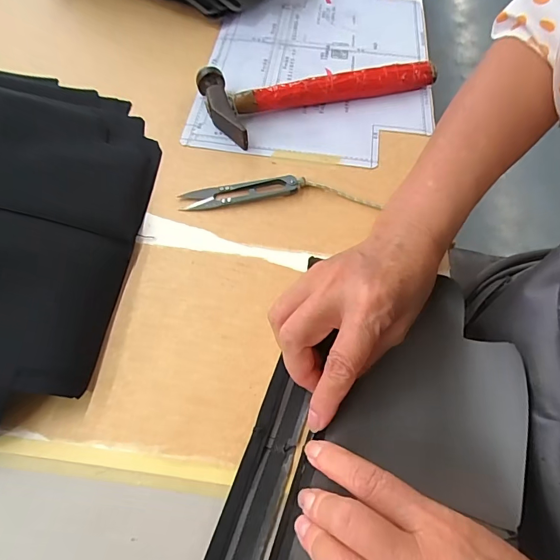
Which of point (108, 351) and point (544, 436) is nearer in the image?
point (544, 436)

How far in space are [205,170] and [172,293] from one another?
0.429 feet

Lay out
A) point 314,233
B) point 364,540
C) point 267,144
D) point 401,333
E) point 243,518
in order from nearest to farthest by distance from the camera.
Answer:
1. point 364,540
2. point 243,518
3. point 401,333
4. point 314,233
5. point 267,144

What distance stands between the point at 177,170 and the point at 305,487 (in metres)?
0.284

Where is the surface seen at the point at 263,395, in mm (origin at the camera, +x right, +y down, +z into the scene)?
(-11, 78, 271)

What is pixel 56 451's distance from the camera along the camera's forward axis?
0.250m

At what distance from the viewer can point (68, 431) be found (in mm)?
256

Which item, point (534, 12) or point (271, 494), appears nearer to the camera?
point (271, 494)

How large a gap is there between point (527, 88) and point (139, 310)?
0.328 meters

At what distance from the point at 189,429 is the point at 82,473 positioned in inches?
2.64

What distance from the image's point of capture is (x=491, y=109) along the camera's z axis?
29.9cm

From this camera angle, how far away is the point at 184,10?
0.489 meters

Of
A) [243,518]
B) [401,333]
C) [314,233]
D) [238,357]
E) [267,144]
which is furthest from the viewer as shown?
[267,144]

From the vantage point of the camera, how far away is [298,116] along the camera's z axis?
41.0 centimetres

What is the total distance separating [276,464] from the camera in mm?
249

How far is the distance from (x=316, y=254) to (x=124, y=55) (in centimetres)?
34.3

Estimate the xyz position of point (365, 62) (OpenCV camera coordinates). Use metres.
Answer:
(0.100, -0.255, 0.472)

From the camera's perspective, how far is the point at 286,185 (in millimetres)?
356

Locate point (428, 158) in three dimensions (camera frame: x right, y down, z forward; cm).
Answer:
(11.1, -9.1, 30.2)

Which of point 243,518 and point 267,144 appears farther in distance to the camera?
point 267,144

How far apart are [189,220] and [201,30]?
0.940ft

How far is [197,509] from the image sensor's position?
0.778 ft

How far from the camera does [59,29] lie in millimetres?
481
